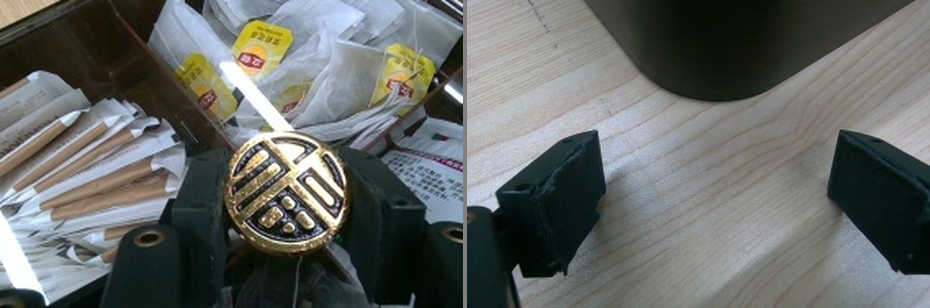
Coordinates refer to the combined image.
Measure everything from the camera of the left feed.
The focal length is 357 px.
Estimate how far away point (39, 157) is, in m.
0.15
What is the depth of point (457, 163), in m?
0.15
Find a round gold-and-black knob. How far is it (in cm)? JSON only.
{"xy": [286, 184], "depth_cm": 8.9}
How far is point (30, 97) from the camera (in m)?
0.15
